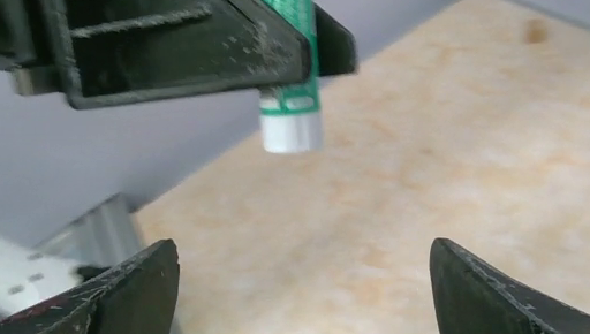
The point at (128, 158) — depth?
81 cm
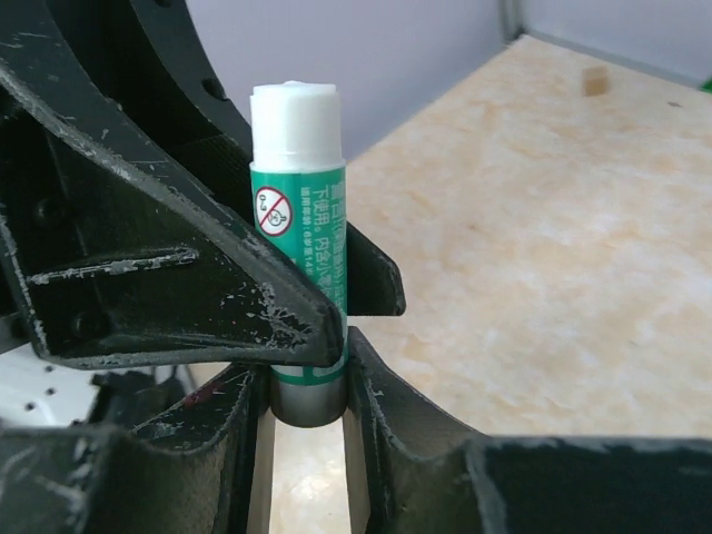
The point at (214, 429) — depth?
7 cm
